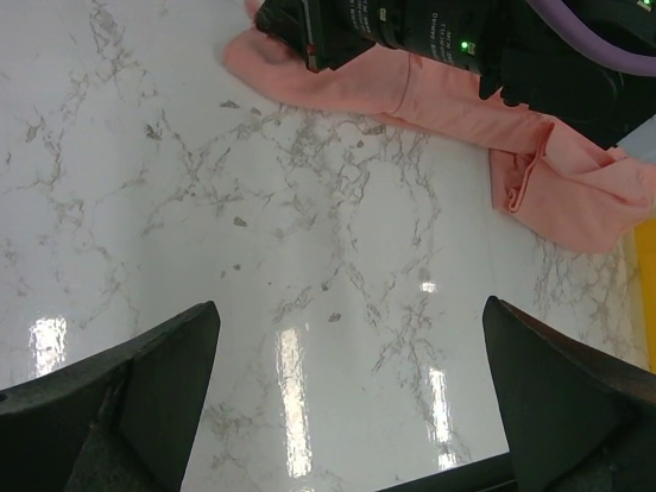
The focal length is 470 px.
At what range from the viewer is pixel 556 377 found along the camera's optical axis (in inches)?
3.64

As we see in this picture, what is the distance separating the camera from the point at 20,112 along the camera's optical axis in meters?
0.307

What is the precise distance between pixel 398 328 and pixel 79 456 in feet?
1.086

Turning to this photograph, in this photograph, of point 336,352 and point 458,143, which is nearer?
point 336,352

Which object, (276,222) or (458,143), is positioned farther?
(458,143)

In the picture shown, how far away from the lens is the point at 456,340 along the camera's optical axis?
410mm

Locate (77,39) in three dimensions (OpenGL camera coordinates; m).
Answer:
(-0.171, 0.141, -0.327)

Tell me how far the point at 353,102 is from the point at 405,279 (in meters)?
0.156

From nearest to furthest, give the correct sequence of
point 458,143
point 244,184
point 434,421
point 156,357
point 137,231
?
point 156,357, point 137,231, point 244,184, point 434,421, point 458,143

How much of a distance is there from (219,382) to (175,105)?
20.2cm

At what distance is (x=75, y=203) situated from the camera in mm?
311

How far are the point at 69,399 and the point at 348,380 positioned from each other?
30.7 cm

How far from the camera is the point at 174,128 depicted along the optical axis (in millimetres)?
343

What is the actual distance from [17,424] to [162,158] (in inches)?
11.68

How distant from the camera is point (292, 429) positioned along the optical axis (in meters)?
0.343

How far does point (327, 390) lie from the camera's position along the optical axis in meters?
0.358

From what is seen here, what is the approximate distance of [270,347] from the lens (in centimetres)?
34.6

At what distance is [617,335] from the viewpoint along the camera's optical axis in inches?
19.42

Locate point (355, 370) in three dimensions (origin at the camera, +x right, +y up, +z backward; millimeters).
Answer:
(22, -99, -369)

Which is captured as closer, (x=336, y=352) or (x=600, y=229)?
(x=336, y=352)

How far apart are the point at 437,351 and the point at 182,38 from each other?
324 millimetres

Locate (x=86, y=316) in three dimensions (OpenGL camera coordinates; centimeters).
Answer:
(-15.4, -4.5, -30.4)

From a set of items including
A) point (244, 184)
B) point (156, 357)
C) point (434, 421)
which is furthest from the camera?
point (434, 421)
